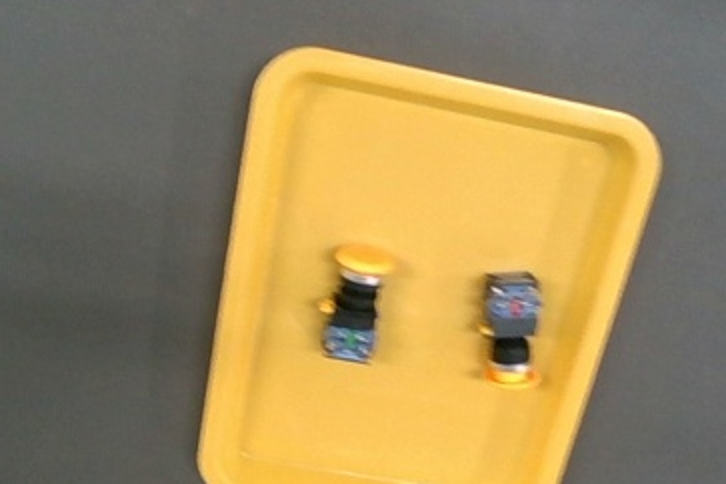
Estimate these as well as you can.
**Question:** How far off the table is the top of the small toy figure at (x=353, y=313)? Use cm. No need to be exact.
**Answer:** 4

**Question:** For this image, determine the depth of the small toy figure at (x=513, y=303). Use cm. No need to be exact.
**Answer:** 53

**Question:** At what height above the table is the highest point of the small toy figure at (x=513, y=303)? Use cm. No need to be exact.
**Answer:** 3

